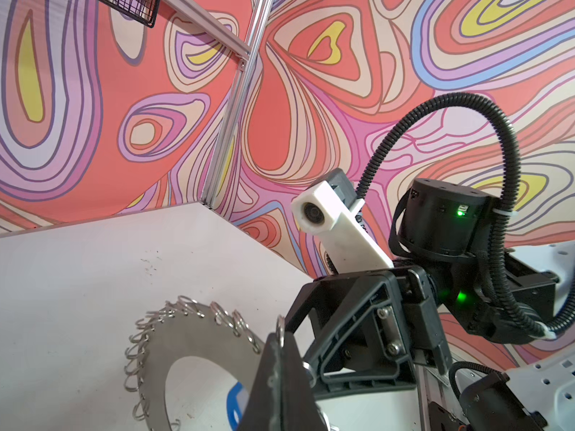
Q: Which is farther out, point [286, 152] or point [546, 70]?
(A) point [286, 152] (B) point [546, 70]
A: (A) point [286, 152]
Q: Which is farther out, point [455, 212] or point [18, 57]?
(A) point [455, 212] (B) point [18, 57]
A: (B) point [18, 57]
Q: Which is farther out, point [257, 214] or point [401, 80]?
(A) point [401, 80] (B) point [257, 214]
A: (B) point [257, 214]
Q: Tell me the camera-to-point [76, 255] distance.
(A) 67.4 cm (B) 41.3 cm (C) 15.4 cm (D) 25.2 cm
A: (B) 41.3 cm
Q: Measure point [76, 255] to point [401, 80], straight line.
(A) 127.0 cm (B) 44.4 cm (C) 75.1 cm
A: (C) 75.1 cm
